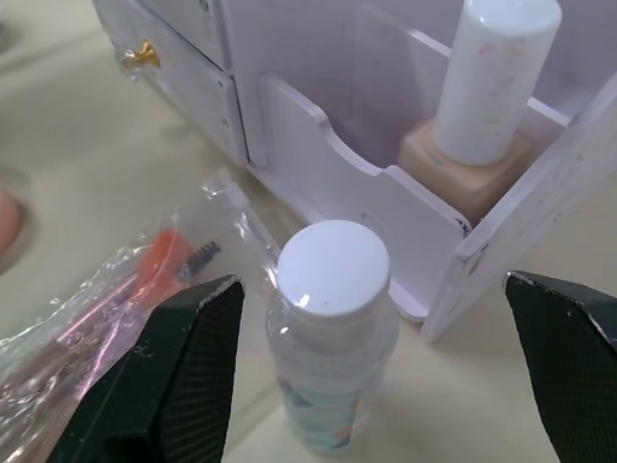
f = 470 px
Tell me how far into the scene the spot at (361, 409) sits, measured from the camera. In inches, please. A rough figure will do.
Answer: ~5 inches
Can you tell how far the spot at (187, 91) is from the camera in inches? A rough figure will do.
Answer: ~9 inches
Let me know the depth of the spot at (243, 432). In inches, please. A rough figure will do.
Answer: ~7 inches
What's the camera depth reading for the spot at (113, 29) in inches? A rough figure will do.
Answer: ~11 inches
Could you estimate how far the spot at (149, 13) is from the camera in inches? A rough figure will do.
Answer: ~9 inches
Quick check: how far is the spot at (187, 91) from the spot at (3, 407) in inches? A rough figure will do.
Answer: ~6 inches
